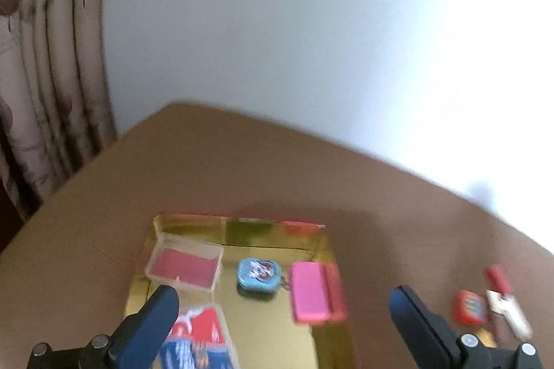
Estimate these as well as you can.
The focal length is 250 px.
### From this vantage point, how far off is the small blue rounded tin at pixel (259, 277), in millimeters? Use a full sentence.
The distance between the lens and the small blue rounded tin at pixel (259, 277) is 250 millimeters.

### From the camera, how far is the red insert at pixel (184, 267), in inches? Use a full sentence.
The camera is separated from the red insert at pixel (184, 267) by 9.3 inches.

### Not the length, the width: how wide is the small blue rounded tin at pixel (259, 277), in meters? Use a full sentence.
The real-world width of the small blue rounded tin at pixel (259, 277) is close to 0.045 meters.

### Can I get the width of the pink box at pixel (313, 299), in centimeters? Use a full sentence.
The width across the pink box at pixel (313, 299) works out to 3.7 centimeters.

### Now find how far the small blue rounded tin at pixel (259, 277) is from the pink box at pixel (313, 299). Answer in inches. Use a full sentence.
A straight line from the pink box at pixel (313, 299) to the small blue rounded tin at pixel (259, 277) would be 2.3 inches long.

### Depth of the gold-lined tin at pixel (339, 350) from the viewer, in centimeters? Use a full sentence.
From the viewpoint of this photo, the gold-lined tin at pixel (339, 350) is 21.6 centimeters away.

